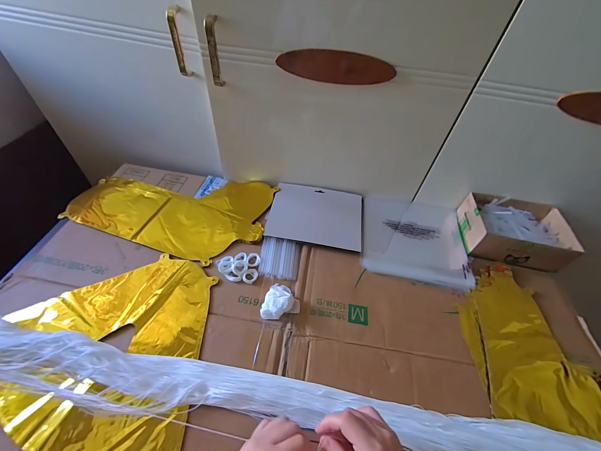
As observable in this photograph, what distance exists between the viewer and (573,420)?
39.3 cm

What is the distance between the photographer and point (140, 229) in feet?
1.784

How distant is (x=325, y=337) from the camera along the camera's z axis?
433 millimetres

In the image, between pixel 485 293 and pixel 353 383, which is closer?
pixel 353 383

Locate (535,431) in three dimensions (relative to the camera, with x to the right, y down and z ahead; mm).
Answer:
(313, 274, 362)

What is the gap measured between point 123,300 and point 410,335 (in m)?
0.470

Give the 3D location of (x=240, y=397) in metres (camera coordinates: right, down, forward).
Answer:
(-0.079, 0.227, 0.359)

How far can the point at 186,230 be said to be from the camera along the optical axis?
21.52 inches

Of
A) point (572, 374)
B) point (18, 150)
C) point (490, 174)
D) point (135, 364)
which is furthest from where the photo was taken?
point (18, 150)

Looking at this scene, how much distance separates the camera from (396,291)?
1.648 ft

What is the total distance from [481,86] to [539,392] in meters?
0.582

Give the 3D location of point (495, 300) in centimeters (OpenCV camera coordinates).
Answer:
(36.4, 14.0, 50.9)

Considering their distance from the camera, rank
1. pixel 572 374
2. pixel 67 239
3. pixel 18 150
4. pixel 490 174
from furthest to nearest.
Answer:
pixel 18 150
pixel 490 174
pixel 67 239
pixel 572 374

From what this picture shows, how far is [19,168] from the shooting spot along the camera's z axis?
2.584 feet

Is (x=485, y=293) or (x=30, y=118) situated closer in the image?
(x=485, y=293)

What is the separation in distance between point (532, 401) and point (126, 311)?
629 millimetres

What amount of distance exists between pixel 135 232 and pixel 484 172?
29.82 inches

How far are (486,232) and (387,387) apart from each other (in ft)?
1.130

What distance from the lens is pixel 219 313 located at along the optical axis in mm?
446

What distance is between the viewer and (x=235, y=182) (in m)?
0.662

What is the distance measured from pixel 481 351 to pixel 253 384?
1.187 ft

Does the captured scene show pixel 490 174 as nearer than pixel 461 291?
No

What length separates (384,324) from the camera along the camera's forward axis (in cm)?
45.7
